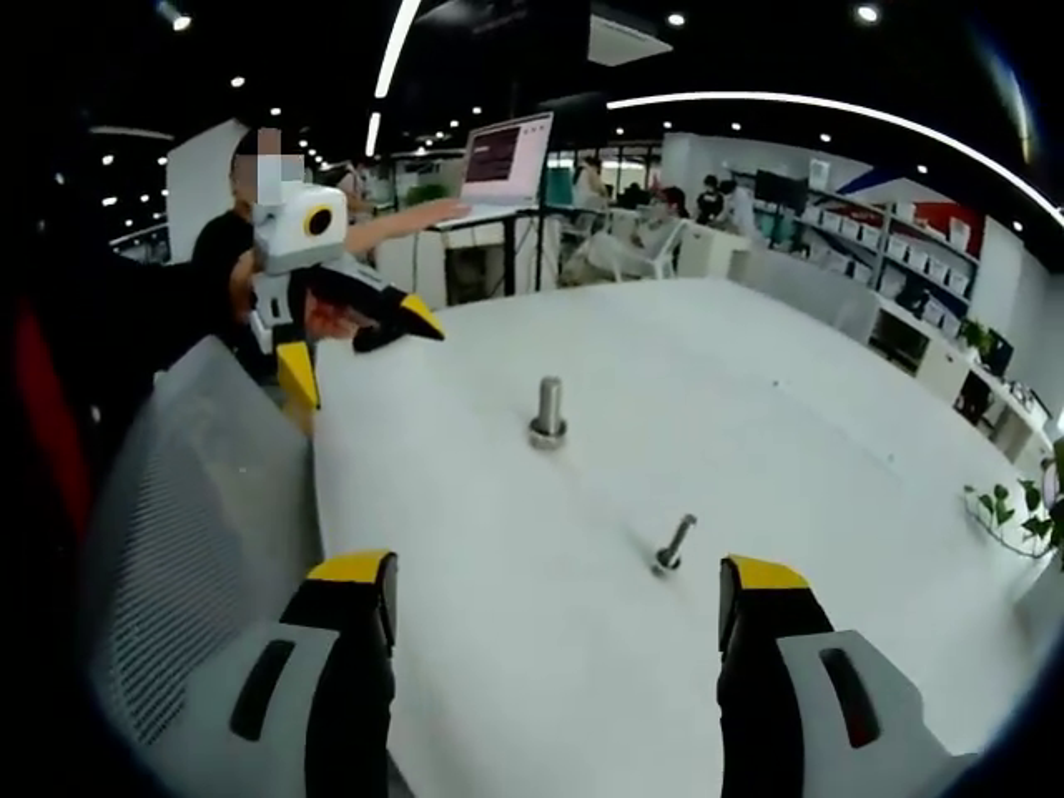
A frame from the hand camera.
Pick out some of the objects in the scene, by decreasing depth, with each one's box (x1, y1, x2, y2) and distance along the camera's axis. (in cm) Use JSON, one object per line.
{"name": "black computer monitor", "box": [755, 170, 808, 213], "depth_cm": 277.2}
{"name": "white chair", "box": [610, 219, 690, 283], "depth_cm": 229.3}
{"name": "laptop", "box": [434, 113, 554, 231], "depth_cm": 72.0}
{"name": "silver metal bolt", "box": [529, 377, 567, 451], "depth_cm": 32.2}
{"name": "silver metal bolt", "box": [652, 514, 697, 574], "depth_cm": 21.1}

